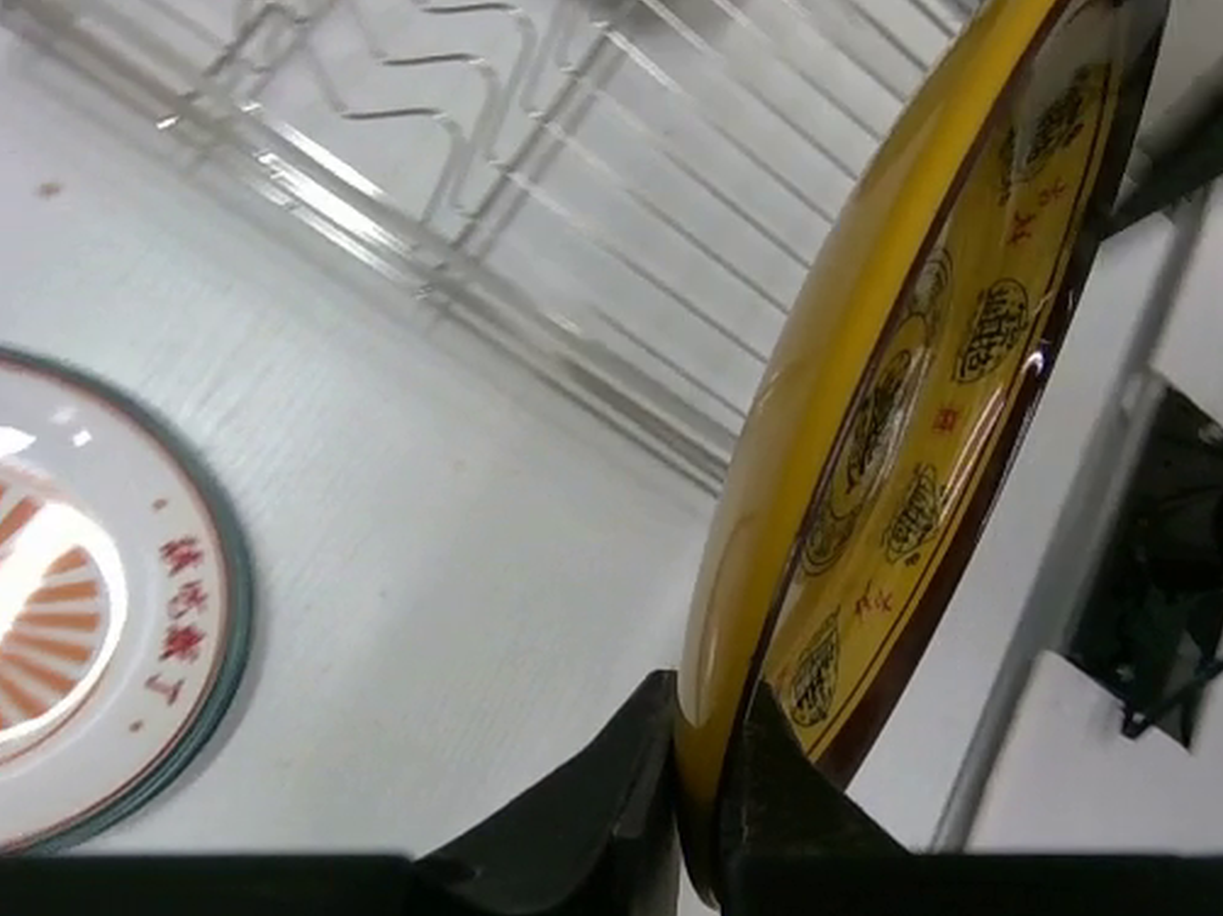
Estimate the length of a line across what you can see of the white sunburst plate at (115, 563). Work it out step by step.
Real size ~ 15.2 cm
Opposite edges: (116, 393), (116, 819)
Size in the image = 819 - 393 = 426 px
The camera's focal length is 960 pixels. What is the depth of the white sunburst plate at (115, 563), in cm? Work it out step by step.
Distance = focal length * real size / size in the image = 960 * 15.2 / 426 = 34.3 cm
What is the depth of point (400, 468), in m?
0.406
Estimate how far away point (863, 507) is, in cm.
19.4
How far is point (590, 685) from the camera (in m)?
0.431
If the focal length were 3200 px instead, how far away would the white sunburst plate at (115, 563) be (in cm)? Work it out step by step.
Distance = focal length * real size / size in the image = 3200 * 15.2 / 426 = 114.2 cm
